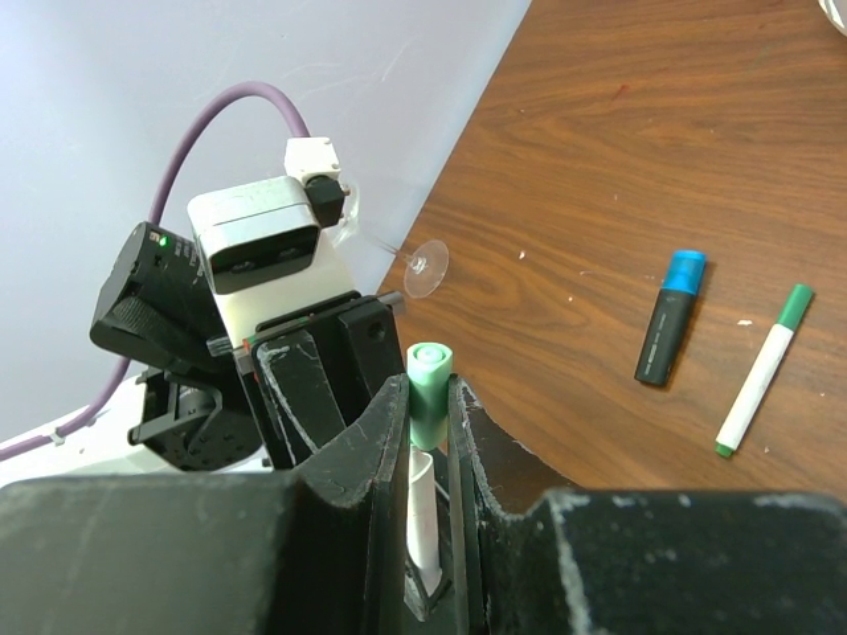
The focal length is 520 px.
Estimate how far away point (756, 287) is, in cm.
36.3
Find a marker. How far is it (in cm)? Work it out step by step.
Position in the image: (765, 364)
Endpoints: (721, 453), (806, 286)
Apparent size = √((806 − 721)² + (453 − 286)²) = 187 px
True size ≈ 12.2 cm
Depth = focal length × true size / apparent size = 520 × 12.2 / 187 = 33.9 cm
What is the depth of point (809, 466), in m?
0.307
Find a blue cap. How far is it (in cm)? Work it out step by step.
Position in the image: (686, 267)
Endpoints: (680, 289), (692, 250)
Apparent size = √((692 − 680)² + (289 − 250)²) = 41 px
True size ≈ 3.1 cm
Depth = focal length × true size / apparent size = 520 × 3.1 / 41 = 39.3 cm
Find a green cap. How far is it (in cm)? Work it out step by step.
Position in the image: (798, 300)
Endpoints: (786, 325), (805, 285)
Apparent size = √((805 − 786)² + (325 − 285)²) = 44 px
True size ≈ 2.9 cm
Depth = focal length × true size / apparent size = 520 × 2.9 / 44 = 34.3 cm
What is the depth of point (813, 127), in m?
0.372
